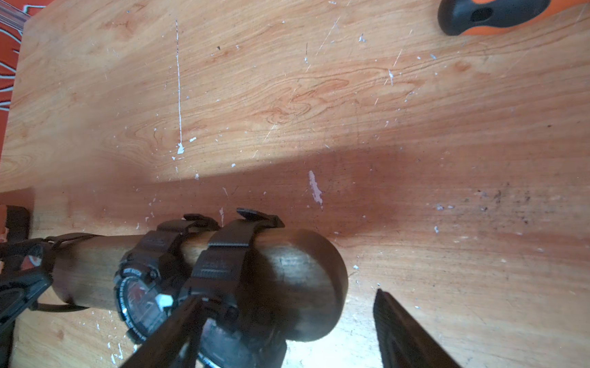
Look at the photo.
Operator: What is the direct line distance between the surface at (99,352) and the outer sport watch at pixel (231,348)?
Robot: around 31.8 centimeters
Operator: Which is nearer to us in this shot, the surface at (71,367) or the outer sport watch at pixel (231,348)?
Robot: the outer sport watch at pixel (231,348)
Operator: Compute the depth of the surface at (535,321) in camera coordinates.
Robot: around 13.9 centimeters
Operator: Which of these two is further from the camera: the surface at (229,358), the surface at (204,61)?
Robot: the surface at (204,61)
Operator: Distance of the surface at (204,105) from the lens?
Robot: around 26.4 centimeters
